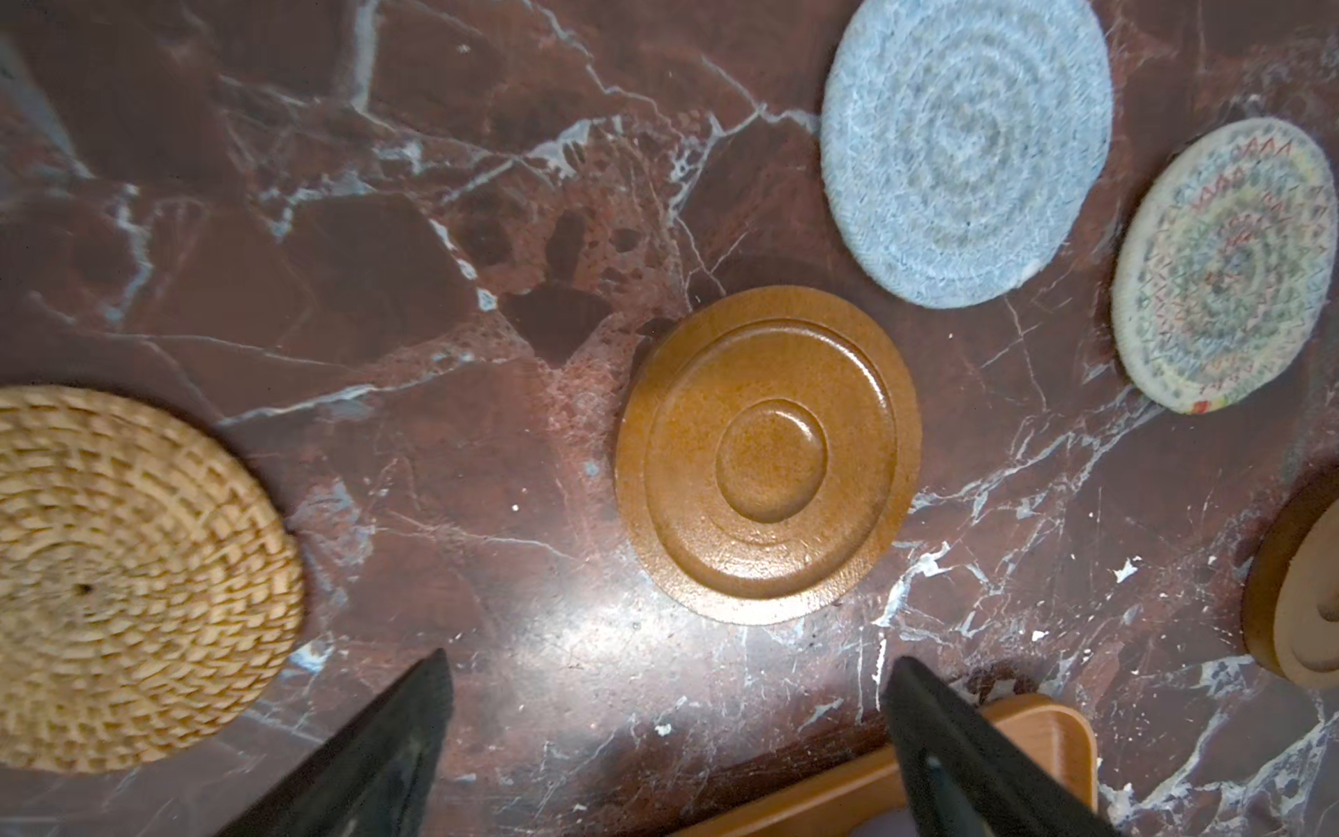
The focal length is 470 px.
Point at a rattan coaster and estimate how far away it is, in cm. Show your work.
Position in the image: (123, 580)
Edges: (152, 406), (152, 761)
Size in the image = 761 - 406 = 355 px
True size ≈ 10.2 cm
Depth = focal length * true size / size in the image = 470 * 10.2 / 355 = 13.5 cm
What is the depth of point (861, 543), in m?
0.171
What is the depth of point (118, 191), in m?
0.119
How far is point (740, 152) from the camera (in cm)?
14.8
